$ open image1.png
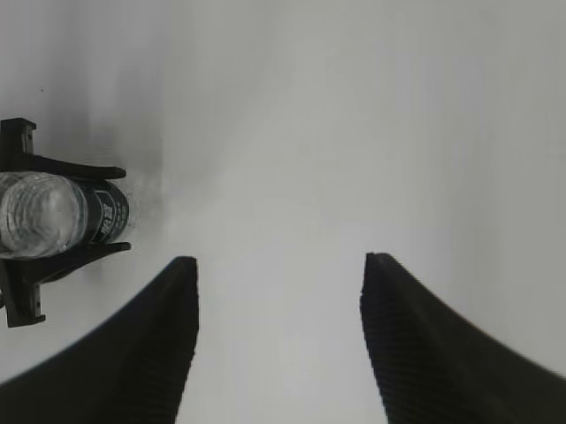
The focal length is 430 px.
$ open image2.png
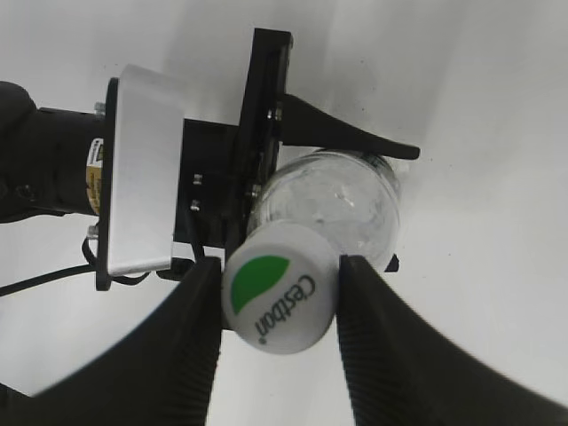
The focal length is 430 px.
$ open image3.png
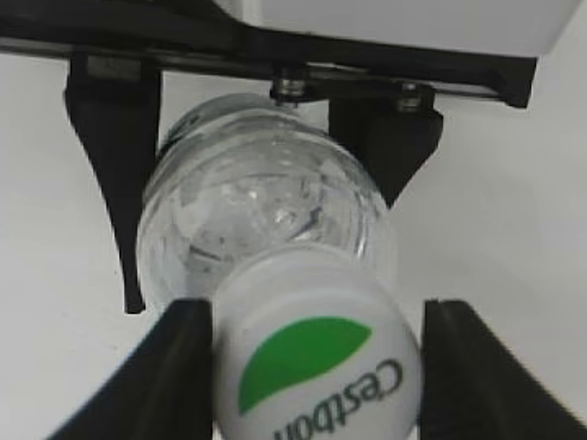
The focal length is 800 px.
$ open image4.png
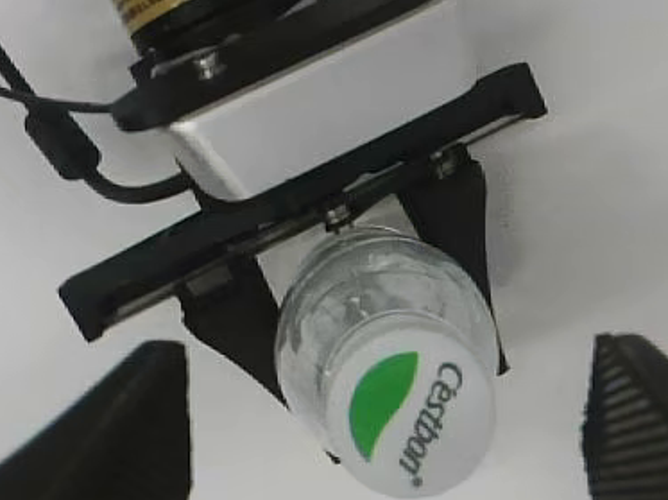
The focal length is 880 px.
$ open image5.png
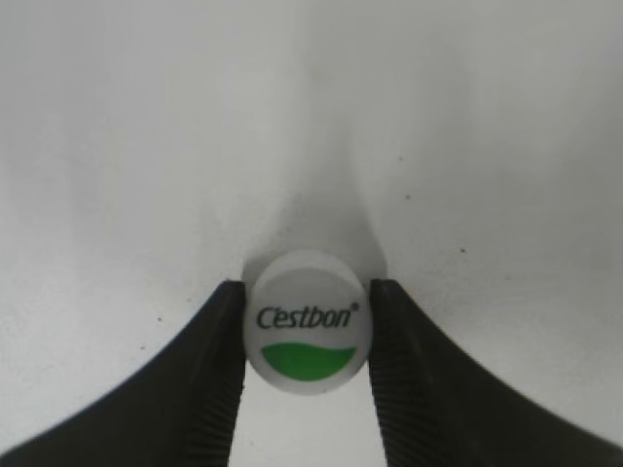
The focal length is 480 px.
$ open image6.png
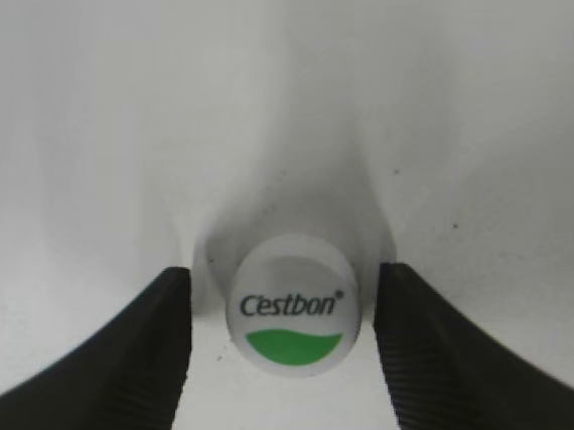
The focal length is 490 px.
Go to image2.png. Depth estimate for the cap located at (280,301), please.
112 millimetres

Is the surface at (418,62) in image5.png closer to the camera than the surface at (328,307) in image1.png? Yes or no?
yes

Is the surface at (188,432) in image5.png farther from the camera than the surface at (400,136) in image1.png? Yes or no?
no

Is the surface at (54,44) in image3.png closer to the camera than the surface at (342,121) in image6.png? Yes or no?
no

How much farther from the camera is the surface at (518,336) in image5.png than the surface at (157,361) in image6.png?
44 millimetres

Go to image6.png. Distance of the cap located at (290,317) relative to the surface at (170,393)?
29 millimetres

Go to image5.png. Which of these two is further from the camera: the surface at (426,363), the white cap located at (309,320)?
the white cap located at (309,320)

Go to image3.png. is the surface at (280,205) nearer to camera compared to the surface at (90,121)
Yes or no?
yes

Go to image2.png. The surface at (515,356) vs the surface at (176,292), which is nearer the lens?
the surface at (176,292)

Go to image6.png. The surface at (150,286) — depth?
105 millimetres

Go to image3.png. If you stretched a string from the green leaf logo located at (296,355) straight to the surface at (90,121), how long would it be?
94 millimetres

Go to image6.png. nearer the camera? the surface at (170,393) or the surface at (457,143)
the surface at (170,393)

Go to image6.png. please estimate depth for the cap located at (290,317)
101 millimetres

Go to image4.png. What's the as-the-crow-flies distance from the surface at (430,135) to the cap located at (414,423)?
114 millimetres

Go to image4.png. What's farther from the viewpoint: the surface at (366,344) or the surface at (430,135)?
the surface at (430,135)

